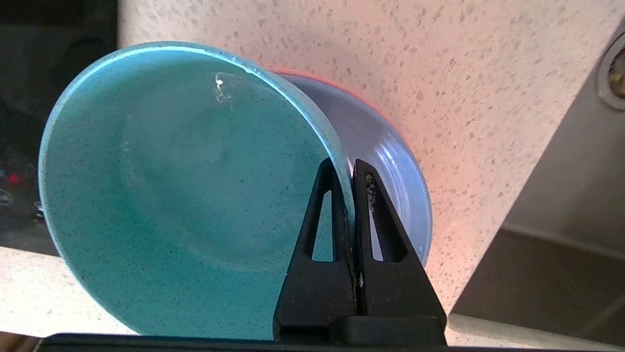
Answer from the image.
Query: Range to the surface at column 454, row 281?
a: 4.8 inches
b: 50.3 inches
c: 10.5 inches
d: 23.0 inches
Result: c
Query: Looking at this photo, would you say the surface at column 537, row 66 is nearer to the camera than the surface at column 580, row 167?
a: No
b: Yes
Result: b
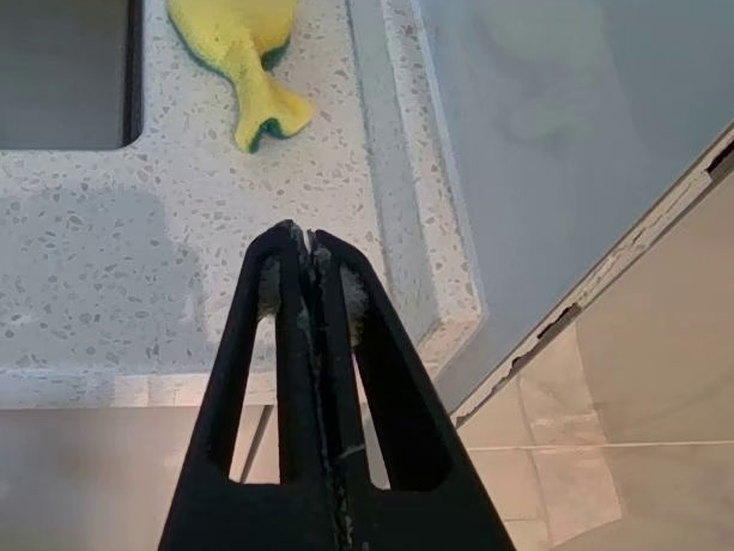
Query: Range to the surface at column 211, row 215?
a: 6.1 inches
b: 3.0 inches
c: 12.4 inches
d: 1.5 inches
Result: c
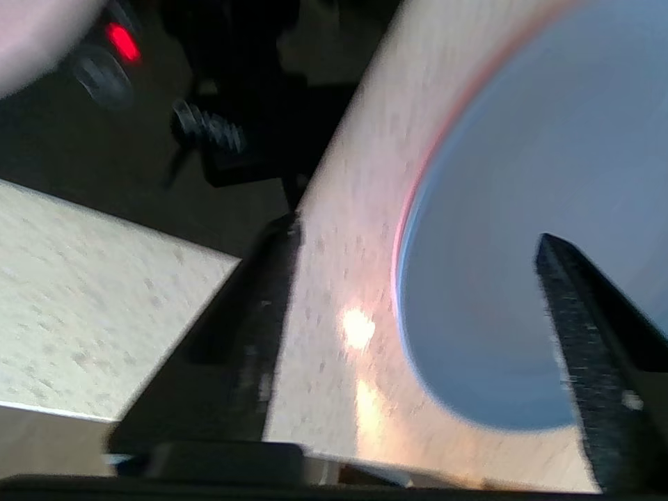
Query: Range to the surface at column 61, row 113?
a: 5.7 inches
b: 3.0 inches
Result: a
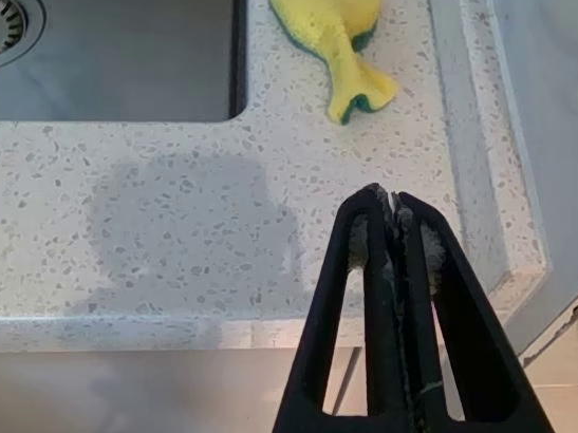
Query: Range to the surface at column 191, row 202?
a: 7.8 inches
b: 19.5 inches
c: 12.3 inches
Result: c
